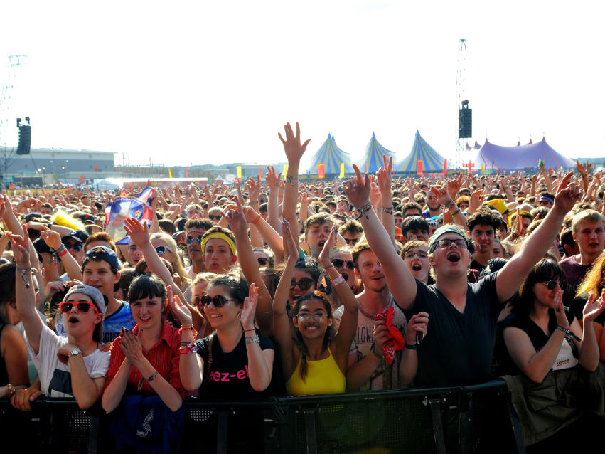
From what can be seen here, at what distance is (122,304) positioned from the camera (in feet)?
12.0

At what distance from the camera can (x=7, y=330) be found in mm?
3088

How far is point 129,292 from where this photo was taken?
9.95 feet

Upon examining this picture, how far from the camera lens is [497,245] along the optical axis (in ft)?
15.6

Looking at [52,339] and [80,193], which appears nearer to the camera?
[52,339]

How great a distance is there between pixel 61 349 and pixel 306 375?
50.4 inches

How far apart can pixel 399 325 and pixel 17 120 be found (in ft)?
131

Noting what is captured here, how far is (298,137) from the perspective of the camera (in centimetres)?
426

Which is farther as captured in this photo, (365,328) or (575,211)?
(575,211)

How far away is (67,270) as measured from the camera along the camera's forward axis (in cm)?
466

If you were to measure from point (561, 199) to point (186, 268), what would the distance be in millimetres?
4100

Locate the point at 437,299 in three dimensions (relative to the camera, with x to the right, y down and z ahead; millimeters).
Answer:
(699, 377, 2785)

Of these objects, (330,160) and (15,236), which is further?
(330,160)

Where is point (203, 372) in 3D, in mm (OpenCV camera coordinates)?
(-518, 764, 2855)

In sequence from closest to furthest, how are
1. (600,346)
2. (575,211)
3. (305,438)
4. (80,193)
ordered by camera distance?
(305,438), (600,346), (575,211), (80,193)

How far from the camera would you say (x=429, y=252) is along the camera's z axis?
3.05 m

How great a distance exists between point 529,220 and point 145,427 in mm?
5257

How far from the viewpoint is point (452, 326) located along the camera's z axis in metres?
2.73

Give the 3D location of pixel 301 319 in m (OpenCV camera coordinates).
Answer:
(0.00, 0.51, 2.97)

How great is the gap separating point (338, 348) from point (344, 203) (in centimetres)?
742

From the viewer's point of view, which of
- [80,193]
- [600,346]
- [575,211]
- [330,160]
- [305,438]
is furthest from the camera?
[330,160]

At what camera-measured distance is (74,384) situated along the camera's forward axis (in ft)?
8.79

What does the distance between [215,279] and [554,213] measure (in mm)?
1851
